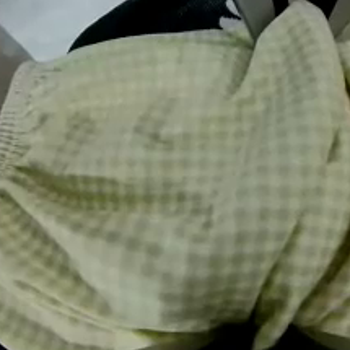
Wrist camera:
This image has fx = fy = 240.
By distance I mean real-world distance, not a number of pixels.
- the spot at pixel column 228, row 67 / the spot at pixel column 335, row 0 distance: 6.8cm.
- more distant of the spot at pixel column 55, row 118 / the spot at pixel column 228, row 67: The spot at pixel column 55, row 118.
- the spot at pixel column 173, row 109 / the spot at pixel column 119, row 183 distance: 4.6cm.
